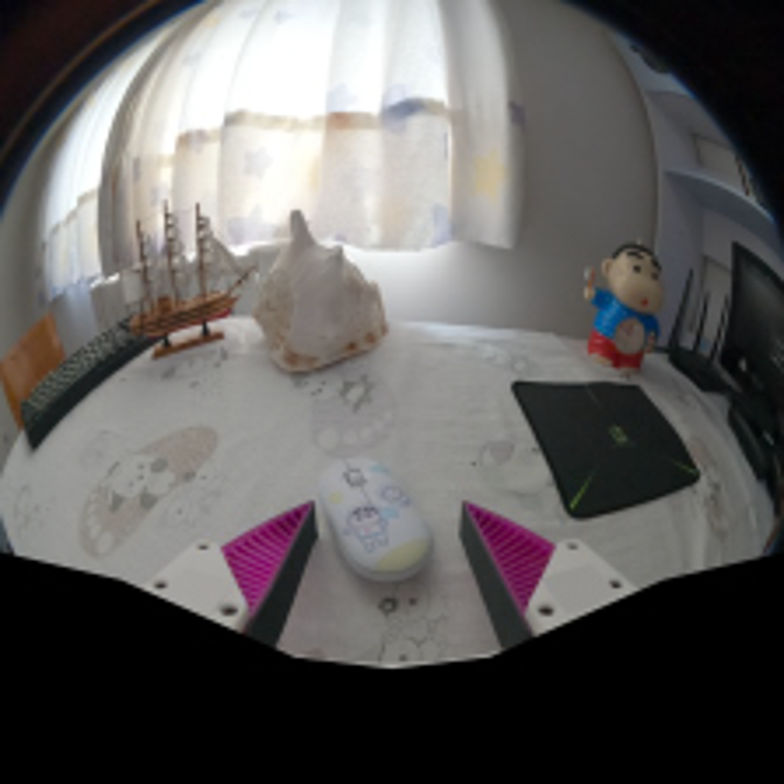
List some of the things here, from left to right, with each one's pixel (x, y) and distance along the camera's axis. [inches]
wooden model sailing ship: [173, 292], 13.9 in
large white seashell: [316, 309], 13.4 in
white computer mouse: [376, 523], 7.0 in
black mouse pad: [607, 446], 10.6 in
cartoon boy figurine: [624, 330], 15.2 in

